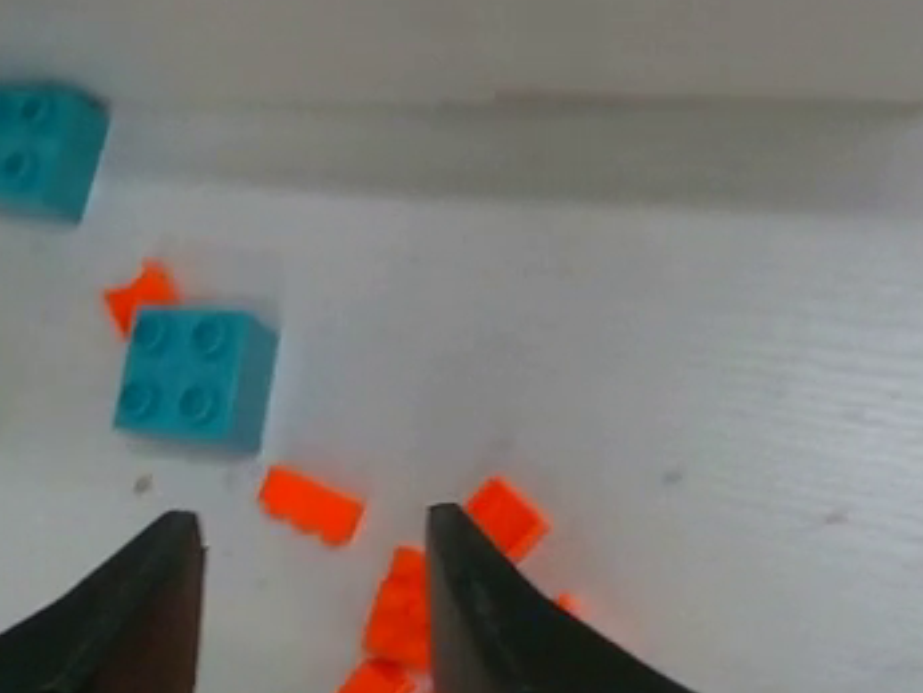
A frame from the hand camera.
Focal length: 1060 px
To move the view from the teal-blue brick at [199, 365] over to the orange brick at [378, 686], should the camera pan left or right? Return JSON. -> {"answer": "right"}
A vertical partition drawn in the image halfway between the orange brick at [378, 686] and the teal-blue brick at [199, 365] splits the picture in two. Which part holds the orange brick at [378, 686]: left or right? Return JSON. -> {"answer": "right"}
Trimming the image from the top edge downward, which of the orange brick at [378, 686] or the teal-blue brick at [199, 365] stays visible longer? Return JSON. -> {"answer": "the orange brick"}
